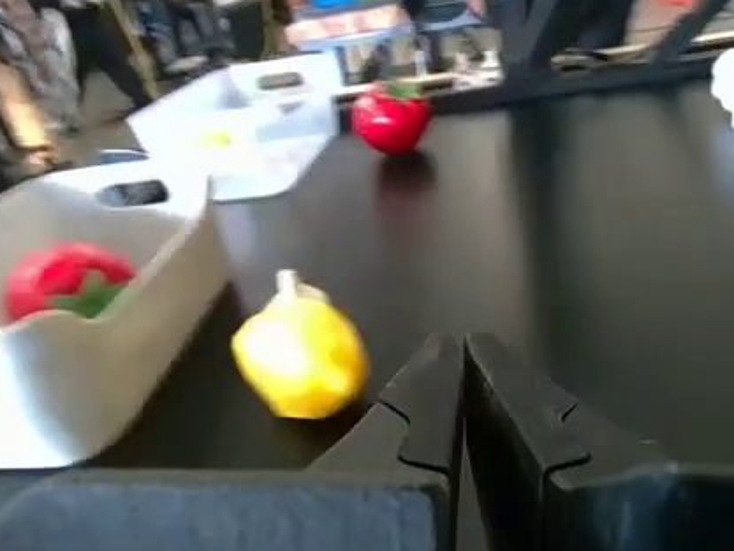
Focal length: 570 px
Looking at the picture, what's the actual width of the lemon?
0.052 m
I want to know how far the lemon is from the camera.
0.246 m
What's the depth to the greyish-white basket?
0.232 m
